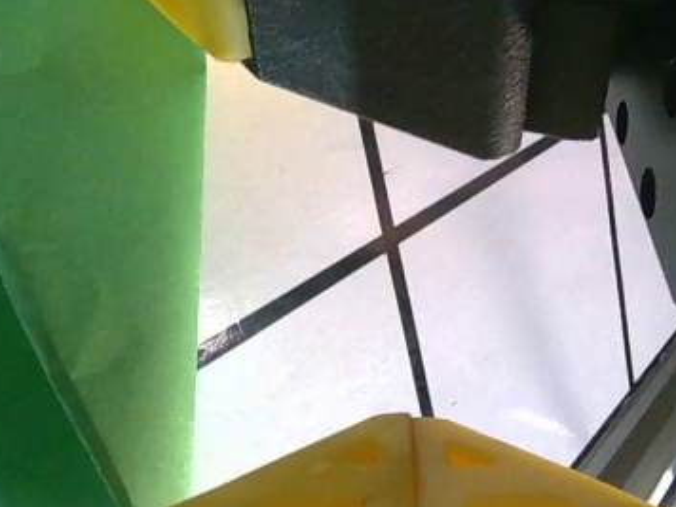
- Work out how far left or right the green paper @ (61, 88) is from the claw. A rough figure will do.
- 0.05 meters left to line up with the green paper @ (61, 88).
- Depth to the green paper @ (61, 88), please. A rough figure will do.
- It's about 0.10 meters away.
- For alignment with the green paper @ (61, 88), how much vertical motion in the tool frame does the gripper need? A rough figure will do.
- Offset is 0.04 meters up.
